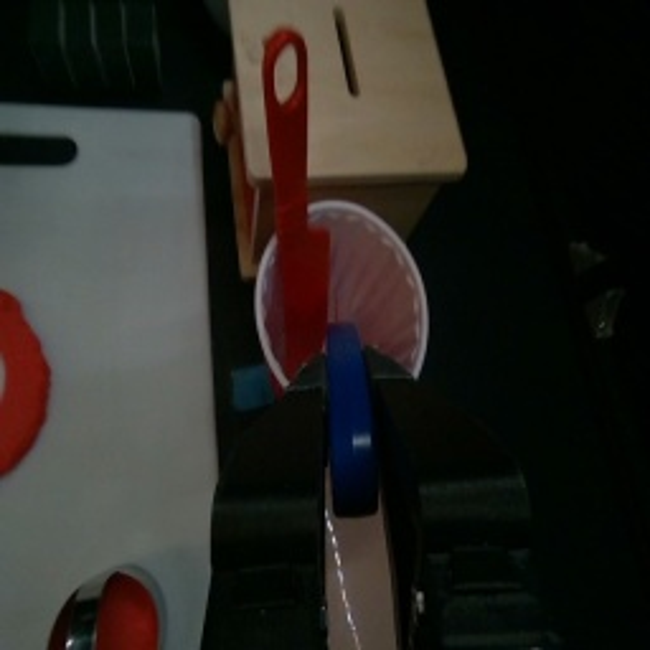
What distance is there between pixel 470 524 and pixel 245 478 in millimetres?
42

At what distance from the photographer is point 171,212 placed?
0.305 meters

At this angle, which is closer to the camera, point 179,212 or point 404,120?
point 404,120

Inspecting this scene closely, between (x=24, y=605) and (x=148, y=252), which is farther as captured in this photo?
(x=148, y=252)

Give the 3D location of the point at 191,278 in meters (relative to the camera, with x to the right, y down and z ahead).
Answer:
(-0.101, -0.025, 0.297)

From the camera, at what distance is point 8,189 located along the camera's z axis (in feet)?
0.920

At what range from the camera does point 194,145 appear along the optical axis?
325 mm

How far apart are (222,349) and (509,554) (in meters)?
0.245

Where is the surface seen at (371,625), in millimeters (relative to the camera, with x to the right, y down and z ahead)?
(30, 151, 264)

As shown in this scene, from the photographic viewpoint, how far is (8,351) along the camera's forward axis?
0.819 feet

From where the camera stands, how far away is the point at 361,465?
101 mm

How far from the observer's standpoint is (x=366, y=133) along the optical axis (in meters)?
0.228

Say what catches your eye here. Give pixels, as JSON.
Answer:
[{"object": "blue handle", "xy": [346, 430]}]

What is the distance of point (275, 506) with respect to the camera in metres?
0.072

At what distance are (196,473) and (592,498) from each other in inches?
12.46

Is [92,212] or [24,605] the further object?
[92,212]

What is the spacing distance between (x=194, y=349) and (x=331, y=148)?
14.5 cm

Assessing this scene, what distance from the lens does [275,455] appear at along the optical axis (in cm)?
8.2
